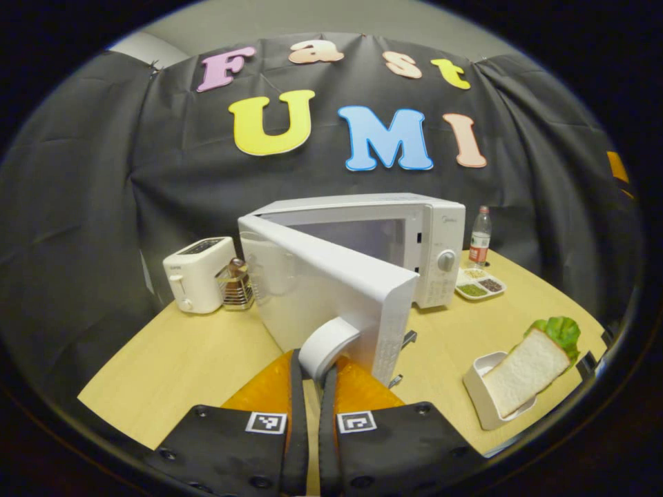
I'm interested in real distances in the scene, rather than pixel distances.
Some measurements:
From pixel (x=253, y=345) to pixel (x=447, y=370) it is 382 millimetres.
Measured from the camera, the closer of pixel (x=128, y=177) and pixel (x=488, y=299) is pixel (x=488, y=299).
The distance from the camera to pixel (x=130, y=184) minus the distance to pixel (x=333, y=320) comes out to 483 millimetres.
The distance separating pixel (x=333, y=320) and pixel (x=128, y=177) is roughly 1094 millimetres.
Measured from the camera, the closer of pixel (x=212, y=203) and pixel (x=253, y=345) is pixel (x=253, y=345).
